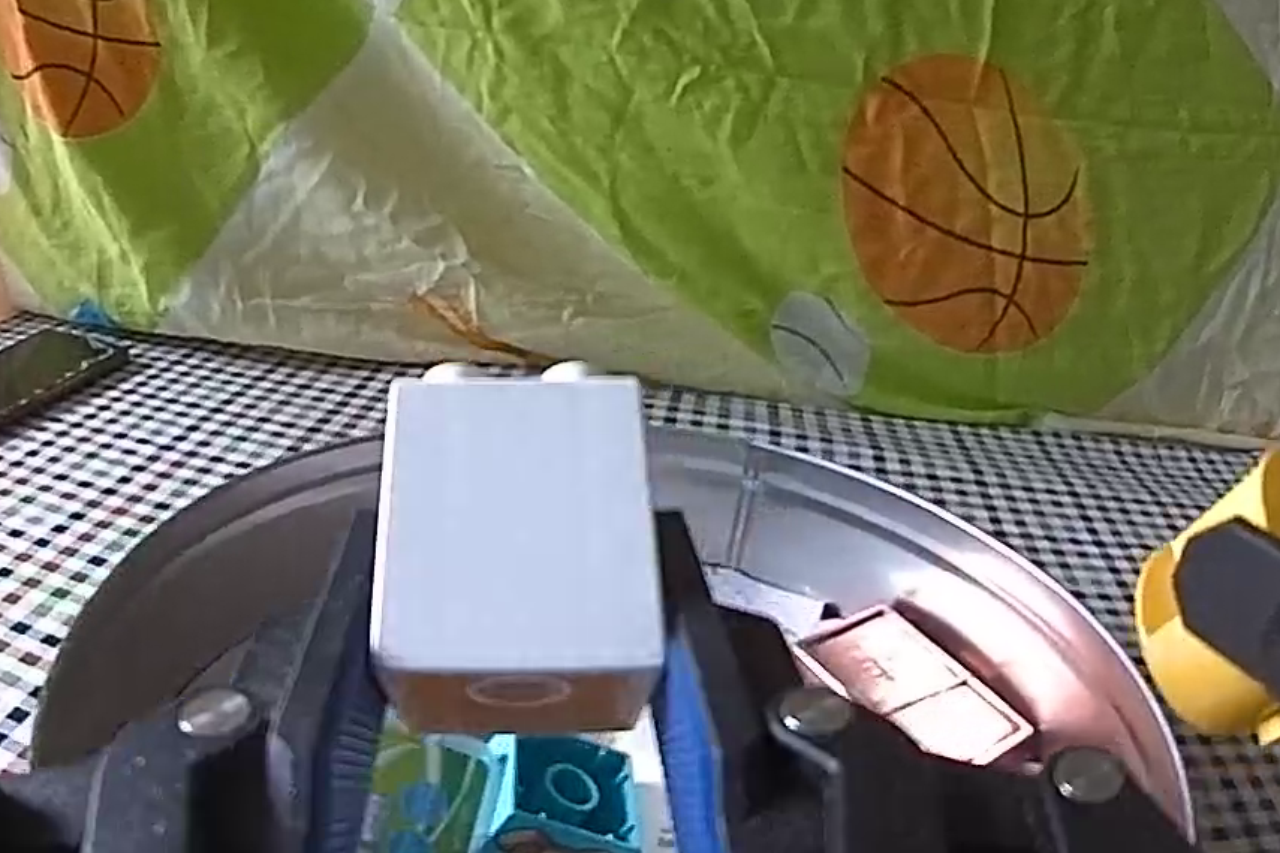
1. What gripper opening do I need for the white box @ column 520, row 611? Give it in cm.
3.1 cm
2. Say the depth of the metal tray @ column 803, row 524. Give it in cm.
30.1 cm
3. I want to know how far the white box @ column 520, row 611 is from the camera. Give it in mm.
95 mm
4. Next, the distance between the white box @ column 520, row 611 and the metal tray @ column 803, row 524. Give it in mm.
233 mm
